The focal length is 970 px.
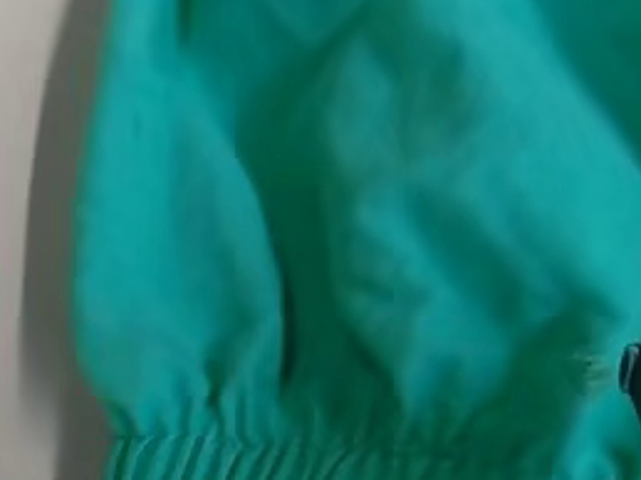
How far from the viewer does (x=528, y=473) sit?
0.114m

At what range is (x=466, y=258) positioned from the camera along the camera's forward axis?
0.122 m

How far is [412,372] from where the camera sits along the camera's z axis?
0.392 ft

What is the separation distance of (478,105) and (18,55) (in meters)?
0.073

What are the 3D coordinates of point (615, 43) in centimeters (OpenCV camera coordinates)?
(4.1, -2.8, 14.2)

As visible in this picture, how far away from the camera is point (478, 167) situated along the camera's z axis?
0.407 feet

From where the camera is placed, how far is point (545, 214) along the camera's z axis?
12.3 cm

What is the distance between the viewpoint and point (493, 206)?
0.123 meters

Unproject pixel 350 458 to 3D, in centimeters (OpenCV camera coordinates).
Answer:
(0.4, 2.7, 11.8)

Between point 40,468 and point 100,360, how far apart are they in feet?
0.052

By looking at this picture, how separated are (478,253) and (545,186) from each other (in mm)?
12

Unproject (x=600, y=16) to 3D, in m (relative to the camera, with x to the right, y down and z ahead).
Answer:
(0.040, -0.032, 0.143)

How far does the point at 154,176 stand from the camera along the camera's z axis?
13.5 centimetres

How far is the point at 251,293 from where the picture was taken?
12.5 cm

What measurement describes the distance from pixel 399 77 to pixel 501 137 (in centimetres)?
1.6

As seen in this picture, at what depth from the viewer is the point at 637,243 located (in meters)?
0.129
